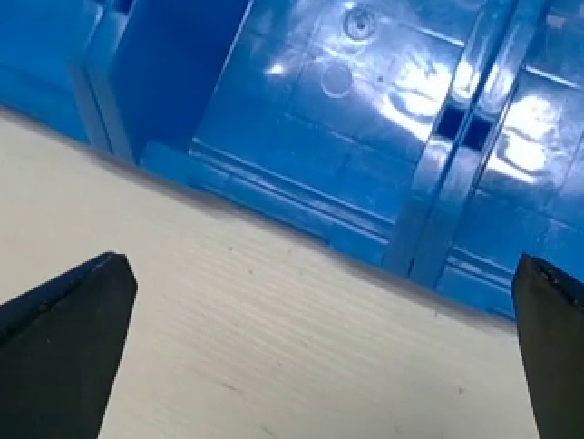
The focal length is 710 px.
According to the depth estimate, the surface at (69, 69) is 303 millimetres from the camera.
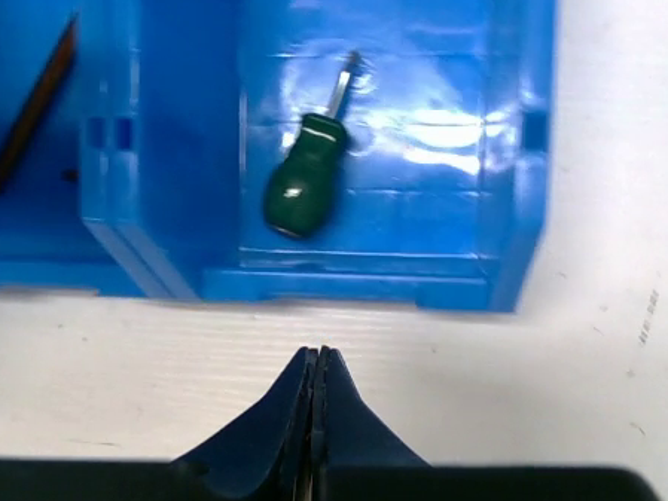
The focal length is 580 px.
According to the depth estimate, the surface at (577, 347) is 294 millimetres from the camera.
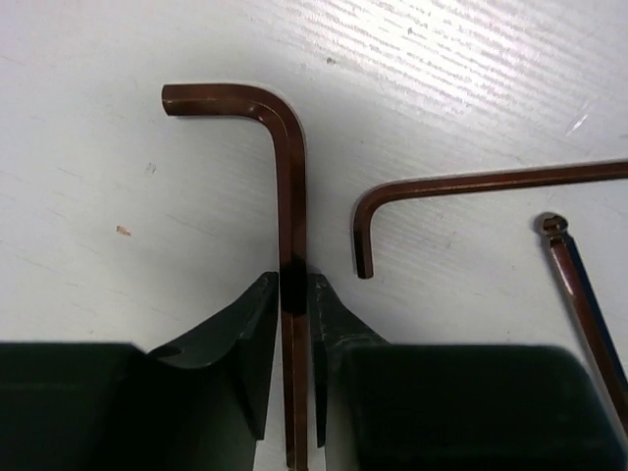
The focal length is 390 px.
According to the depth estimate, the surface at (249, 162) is 137 millimetres from the camera.
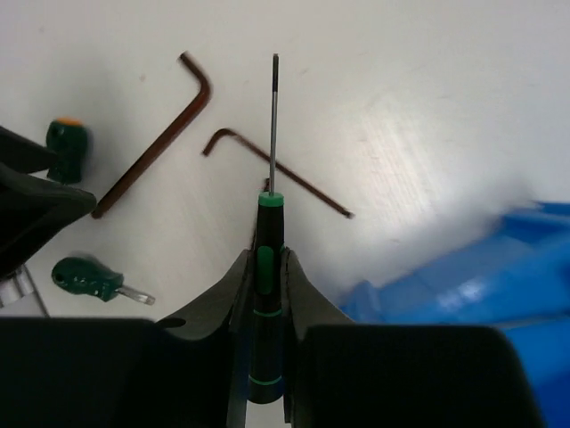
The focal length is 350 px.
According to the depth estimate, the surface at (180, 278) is 336 millimetres from the camera.
